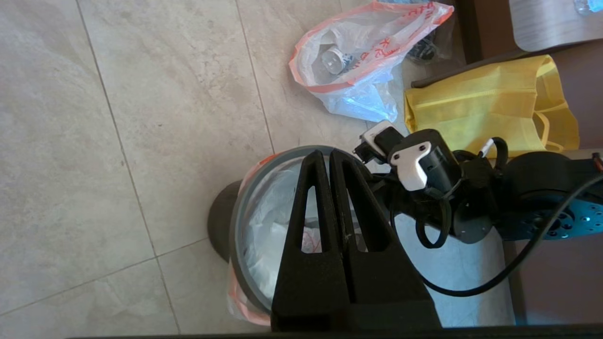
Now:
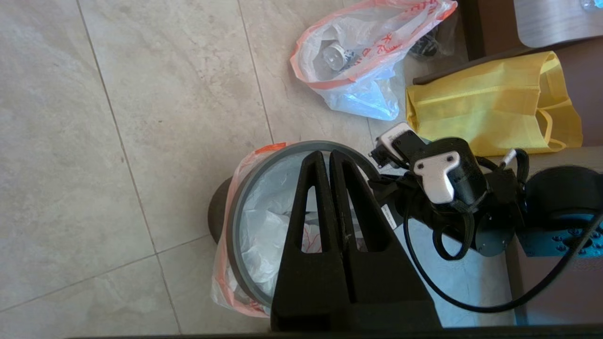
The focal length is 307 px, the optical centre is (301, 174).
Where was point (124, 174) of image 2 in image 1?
[124, 178]
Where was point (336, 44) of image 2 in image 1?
[334, 48]
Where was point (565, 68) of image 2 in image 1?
[561, 71]
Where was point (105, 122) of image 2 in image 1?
[105, 126]
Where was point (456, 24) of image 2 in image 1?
[453, 28]
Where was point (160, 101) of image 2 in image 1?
[160, 105]
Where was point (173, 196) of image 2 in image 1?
[173, 199]
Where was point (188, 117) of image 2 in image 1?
[187, 120]
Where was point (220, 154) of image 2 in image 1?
[219, 158]
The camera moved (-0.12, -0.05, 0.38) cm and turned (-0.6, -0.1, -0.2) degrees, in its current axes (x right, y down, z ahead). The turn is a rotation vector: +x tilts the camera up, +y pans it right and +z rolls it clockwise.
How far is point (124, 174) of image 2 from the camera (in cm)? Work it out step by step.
In image 1: (124, 178)
Lens distortion: small
Corrected for the turn = (124, 178) rotated by (0.6, 0.1, 0.2) degrees = (125, 174)
Shift in x = 125 - 124 = 1 px, too small to triangulate
Depth: about 58.5 cm
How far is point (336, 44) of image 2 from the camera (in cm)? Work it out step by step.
In image 1: (334, 48)
Lens distortion: small
Corrected for the turn = (334, 48) rotated by (0.6, 0.1, 0.2) degrees = (335, 44)
Shift in x = 335 - 336 = -1 px, too small to triangulate
Depth: about 73.8 cm
